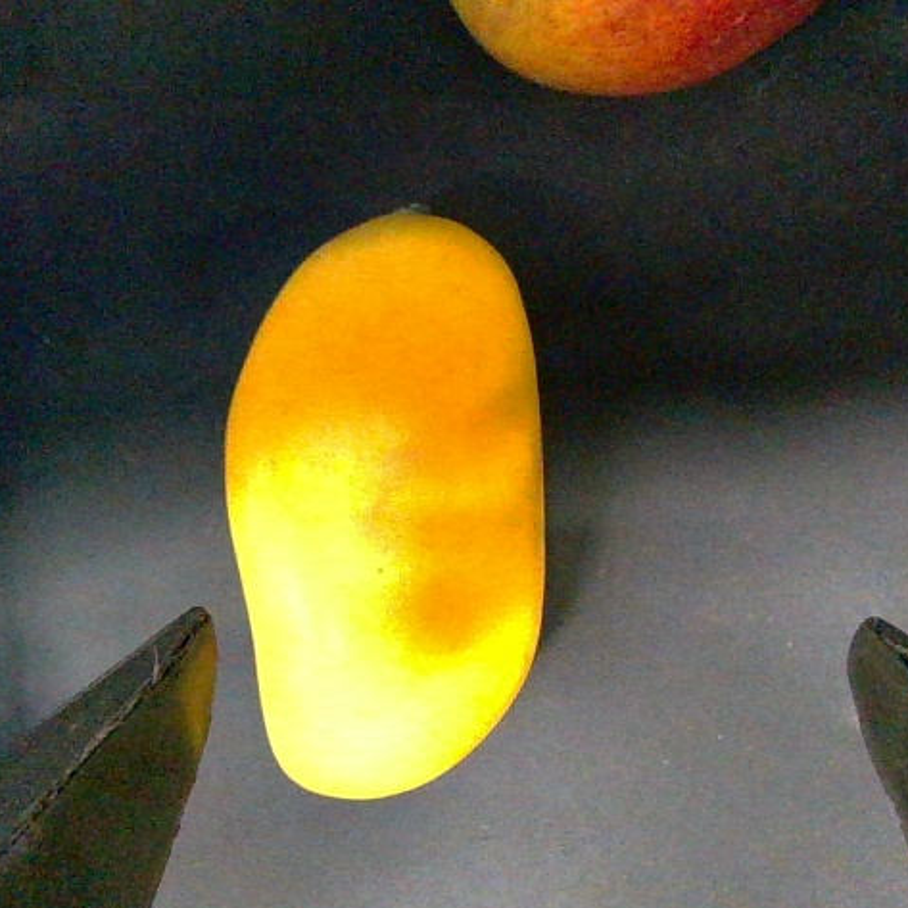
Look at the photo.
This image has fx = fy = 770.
If the robot picked up the mango @ (386, 507), it would carry it to the red-blushed fruit @ (626, 35) by moving it to the right in the frame.
Sliding the mango @ (386, 507) over to the red-blushed fruit @ (626, 35) would move it in the image in this vertical direction: up.
